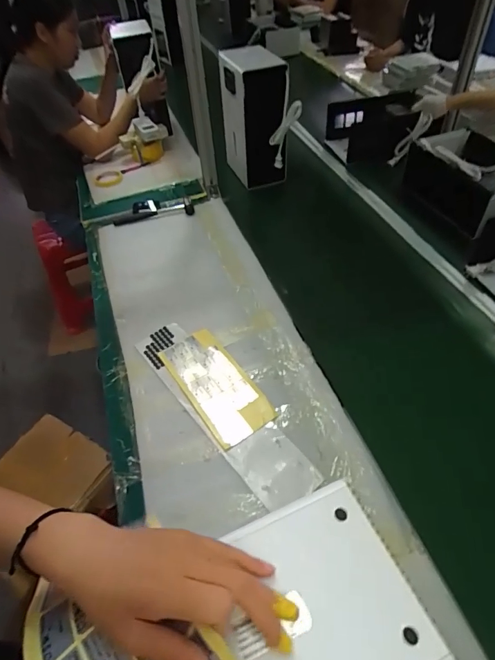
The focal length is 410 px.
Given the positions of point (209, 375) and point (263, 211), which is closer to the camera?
point (209, 375)

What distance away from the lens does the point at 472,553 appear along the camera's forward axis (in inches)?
32.17

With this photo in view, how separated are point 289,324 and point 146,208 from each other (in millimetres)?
684

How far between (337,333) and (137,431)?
589 mm

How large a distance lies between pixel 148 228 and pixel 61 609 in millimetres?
1066

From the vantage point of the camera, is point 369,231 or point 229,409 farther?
point 369,231

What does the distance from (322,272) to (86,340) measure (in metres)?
1.204

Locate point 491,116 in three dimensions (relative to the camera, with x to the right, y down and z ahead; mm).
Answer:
(859, -752, 1444)

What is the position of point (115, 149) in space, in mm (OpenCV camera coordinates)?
(-482, -661, 1498)

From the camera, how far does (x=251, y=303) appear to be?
961mm

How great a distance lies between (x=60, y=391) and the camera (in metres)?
1.853

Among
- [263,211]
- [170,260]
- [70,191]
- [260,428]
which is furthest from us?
[70,191]

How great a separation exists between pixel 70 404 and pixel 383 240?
1.479m

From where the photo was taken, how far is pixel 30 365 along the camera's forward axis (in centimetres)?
187.9

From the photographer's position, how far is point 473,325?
2.885 ft

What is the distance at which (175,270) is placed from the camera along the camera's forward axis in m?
1.117

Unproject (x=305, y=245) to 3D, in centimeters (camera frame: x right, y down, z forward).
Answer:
(17.7, -25.8, 125.8)

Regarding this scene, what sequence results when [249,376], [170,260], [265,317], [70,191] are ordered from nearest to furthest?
1. [249,376]
2. [265,317]
3. [170,260]
4. [70,191]

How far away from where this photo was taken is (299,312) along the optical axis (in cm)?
119.6

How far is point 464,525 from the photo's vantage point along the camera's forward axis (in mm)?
832

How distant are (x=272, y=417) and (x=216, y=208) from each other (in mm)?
754

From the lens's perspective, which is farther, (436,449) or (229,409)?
(436,449)

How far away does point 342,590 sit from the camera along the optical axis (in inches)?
12.12
